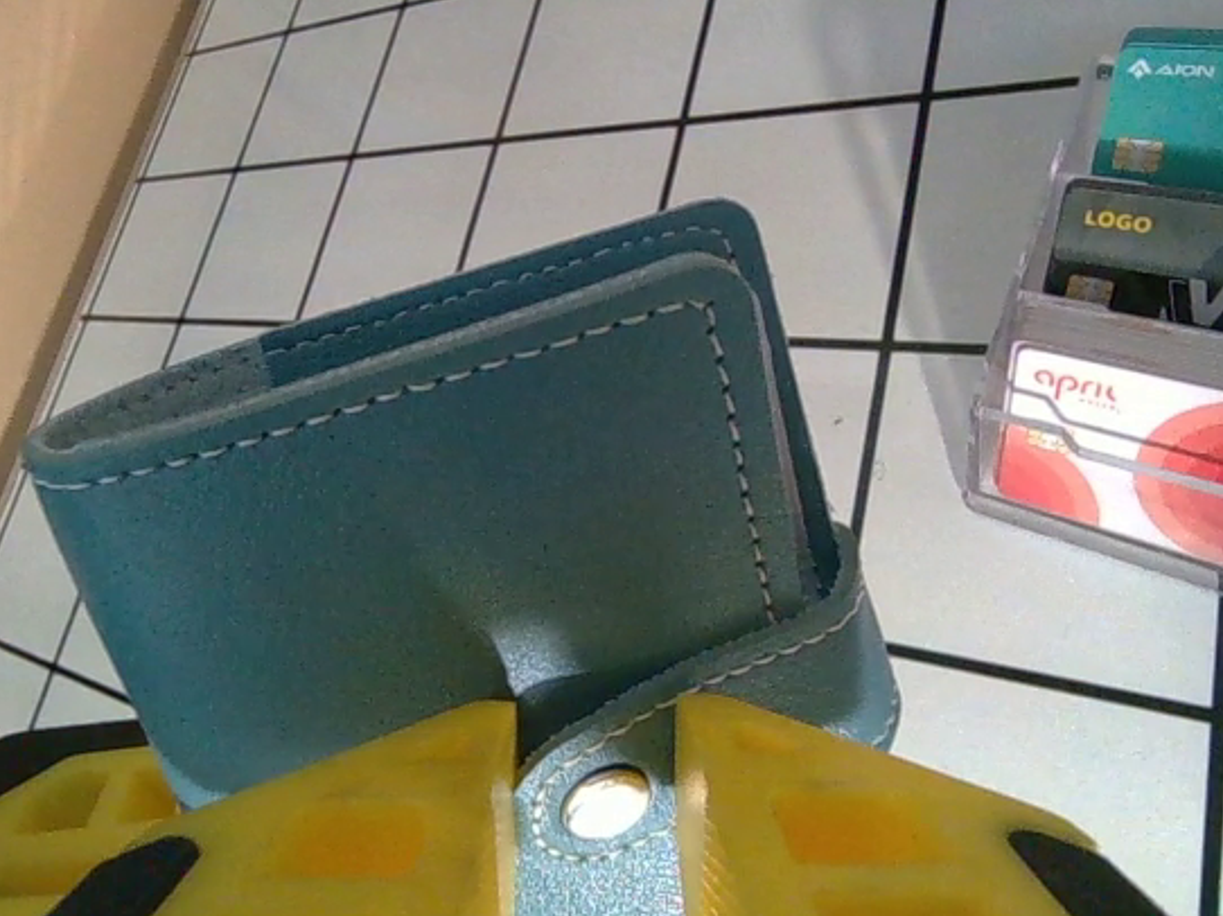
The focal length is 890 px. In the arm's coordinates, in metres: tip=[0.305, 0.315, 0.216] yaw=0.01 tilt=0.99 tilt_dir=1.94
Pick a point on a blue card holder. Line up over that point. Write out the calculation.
Blue card holder: pixel (443, 477)
Going straight down, the gripper lands at: (596, 746)
Error right in the image ≈ 0.003 m
Error up in the image ≈ 0.019 m
Image right, in the arm's axes = (cos(yaw), sin(yaw)) = (cos(0.01), sin(0.01)) = (1.000, 0.010)
Image up, in the arm's axes = (-sin(yaw), cos(yaw)) = (-0.010, 1.000)
Move = error right × image right + error up × image up = 0.003 × (1.000, 0.010) + 0.019 × (-0.010, 1.000) = (0.003, 0.019) m
Goal = tip + move = (0.305, 0.315) + (0.003, 0.019) = (0.308, 0.334) m
Length of the move = √(0.003² + 0.019²) = 0.019 m
Lined up to begin with (within 0.02 m)? 0.019 < 0.02, so yes
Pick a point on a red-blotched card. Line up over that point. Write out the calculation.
Red-blotched card: pixel (1154, 450)
Going straight down, the gripper lands at: (596, 746)
Error right in the image ≈ 0.073 m
Error up in the image ≈ 0.078 m
Image right, in the arm's axes = (cos(yaw), sin(yaw)) = (cos(0.01), sin(0.01)) = (1.000, 0.010)
Image up, in the arm's axes = (-sin(yaw), cos(yaw)) = (-0.010, 1.000)
Move = error right × image right + error up × image up = 0.073 × (1.000, 0.010) + 0.078 × (-0.010, 1.000) = (0.072, 0.079) m
Goal = tip + move = (0.305, 0.315) + (0.072, 0.079) = (0.377, 0.394) m
Length of the move = √(0.072² + 0.079²) = 0.107 m
Lined up to begin with (within 0.02 m)? 0.107 ≥ 0.02, so no
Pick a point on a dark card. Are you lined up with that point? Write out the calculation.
Dark card: pixel (1188, 262)
Going straight down, the gripper lands at: (596, 746)
Error right in the image ≈ 0.091 m
Error up in the image ≈ 0.119 m
Image right, in the arm's axes = (cos(yaw), sin(yaw)) = (cos(0.01), sin(0.01)) = (1.000, 0.010)
Image up, in the arm's axes = (-sin(yaw), cos(yaw)) = (-0.010, 1.000)
Move = error right × image right + error up × image up = 0.091 × (1.000, 0.010) + 0.119 × (-0.010, 1.000) = (0.090, 0.120) m
Goal = tip + move = (0.305, 0.315) + (0.090, 0.120) = (0.395, 0.435) m
Length of the move = √(0.090² + 0.120²) = 0.150 m
Lined up (within 0.02 m)? 0.150 ≥ 0.02, so no
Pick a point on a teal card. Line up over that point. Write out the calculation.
Teal card: pixel (1210, 104)
Going straight down, the gripper lands at: (596, 746)
Error right in the image ≈ 0.104 m
Error up in the image ≈ 0.153 m
Image right, in the arm's axes = (cos(yaw), sin(yaw)) = (cos(0.01), sin(0.01)) = (1.000, 0.010)
Image up, in the arm's axes = (-sin(yaw), cos(yaw)) = (-0.010, 1.000)
Move = error right × image right + error up × image up = 0.104 × (1.000, 0.010) + 0.153 × (-0.010, 1.000) = (0.102, 0.154) m
Goal = tip + move = (0.305, 0.315) + (0.102, 0.154) = (0.407, 0.469) m
Length of the move = √(0.102² + 0.154²) = 0.185 m
Lined up to begin with (within 0.02 m)? 0.185 ≥ 0.02, so no
